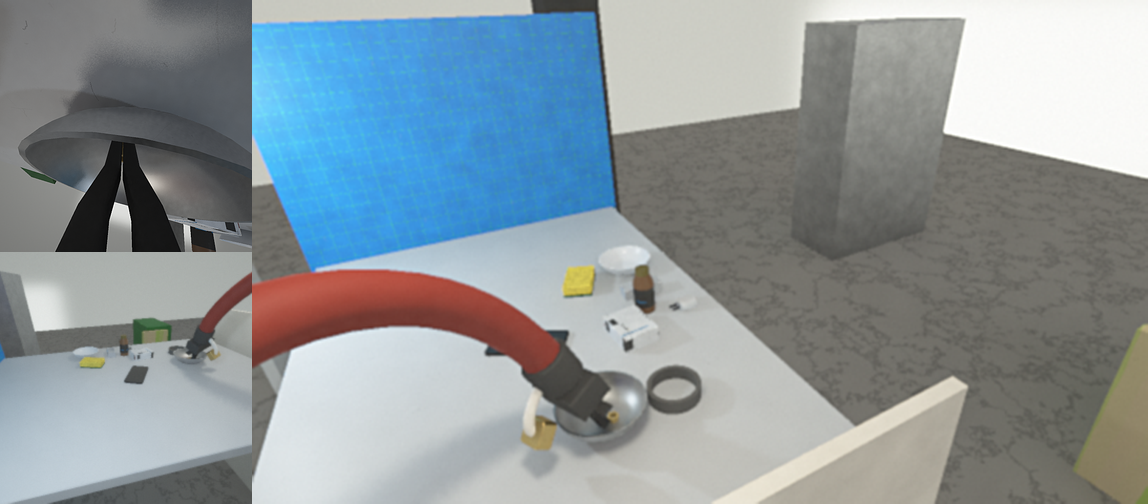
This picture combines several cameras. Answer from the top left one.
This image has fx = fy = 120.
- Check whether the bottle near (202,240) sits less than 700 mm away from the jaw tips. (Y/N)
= Y
